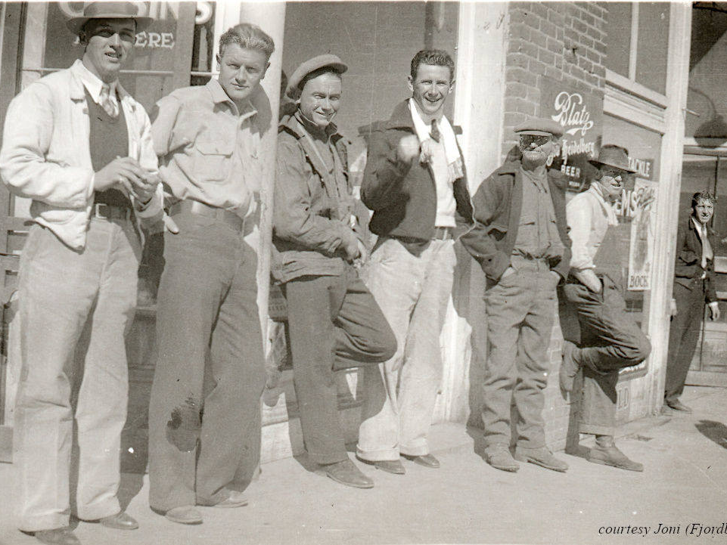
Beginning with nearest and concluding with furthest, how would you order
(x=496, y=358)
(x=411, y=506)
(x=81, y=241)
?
(x=81, y=241) < (x=411, y=506) < (x=496, y=358)

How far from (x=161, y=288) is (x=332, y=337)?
997 millimetres

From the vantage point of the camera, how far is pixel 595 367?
5581 millimetres

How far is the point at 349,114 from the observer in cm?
600

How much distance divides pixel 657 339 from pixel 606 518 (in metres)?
3.61

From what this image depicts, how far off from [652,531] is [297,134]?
275 centimetres

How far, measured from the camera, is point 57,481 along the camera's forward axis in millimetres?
3249

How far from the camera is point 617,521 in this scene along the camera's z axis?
4274 millimetres

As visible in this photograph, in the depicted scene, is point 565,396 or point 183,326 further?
point 565,396

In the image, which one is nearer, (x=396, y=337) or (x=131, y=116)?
(x=131, y=116)

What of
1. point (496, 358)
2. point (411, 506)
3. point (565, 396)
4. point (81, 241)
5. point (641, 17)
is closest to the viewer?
point (81, 241)

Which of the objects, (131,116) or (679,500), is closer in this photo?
(131,116)

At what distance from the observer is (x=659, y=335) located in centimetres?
756

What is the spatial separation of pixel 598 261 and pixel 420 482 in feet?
9.36

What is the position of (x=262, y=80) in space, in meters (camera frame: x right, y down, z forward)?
(-0.53, -1.02, 4.33)

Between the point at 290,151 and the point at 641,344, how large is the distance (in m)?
2.71

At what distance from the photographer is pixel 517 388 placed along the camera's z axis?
5.18 meters

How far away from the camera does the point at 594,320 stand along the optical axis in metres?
5.45

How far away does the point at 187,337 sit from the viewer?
3649mm

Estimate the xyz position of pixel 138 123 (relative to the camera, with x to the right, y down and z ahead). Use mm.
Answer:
(-985, -653, 3566)

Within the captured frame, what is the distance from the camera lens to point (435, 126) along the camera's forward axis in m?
4.79

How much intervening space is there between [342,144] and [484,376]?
80.3 inches

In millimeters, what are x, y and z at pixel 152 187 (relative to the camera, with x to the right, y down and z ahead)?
(-860, -345, 3315)
